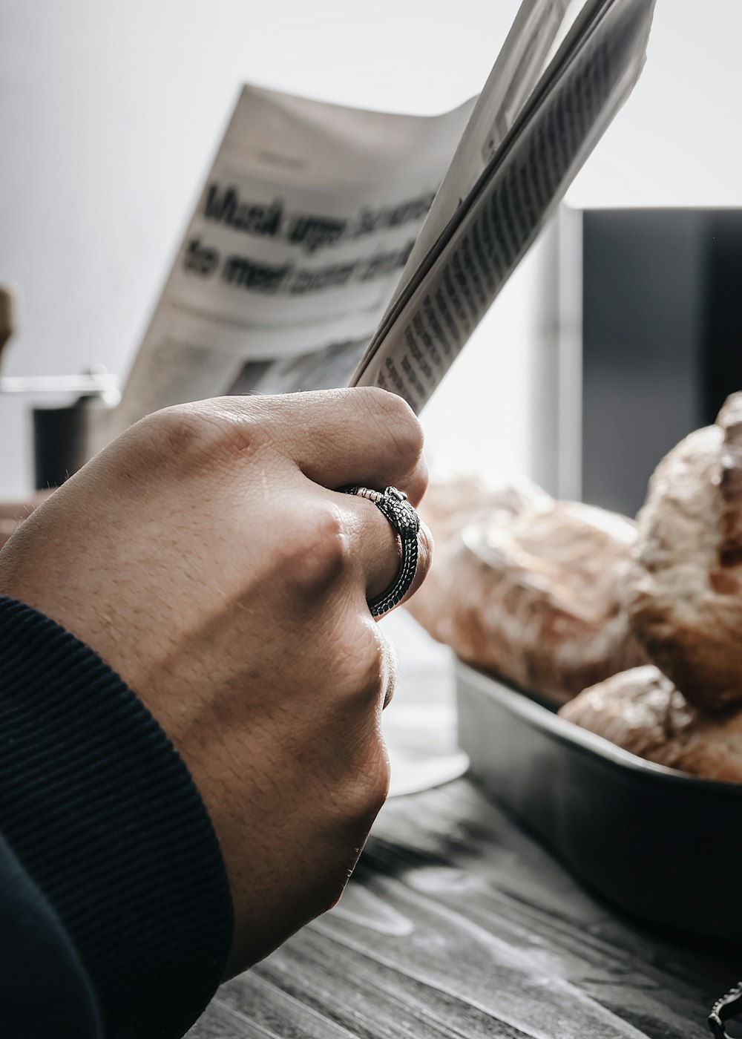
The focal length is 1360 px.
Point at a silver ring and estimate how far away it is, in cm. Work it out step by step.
Location: (405, 537)
Opposite edges: (389, 487), (399, 602)
Apparent span = sqrt((399 - 389)^2 + (602 - 487)^2) = 115 px
Real span: about 2.4 cm
Depth = focal length * real span / apparent span = 1360 * 2.4 / 115 = 28.4 cm
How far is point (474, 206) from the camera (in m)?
0.296
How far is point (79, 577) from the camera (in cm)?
26.3
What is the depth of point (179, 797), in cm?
25.4
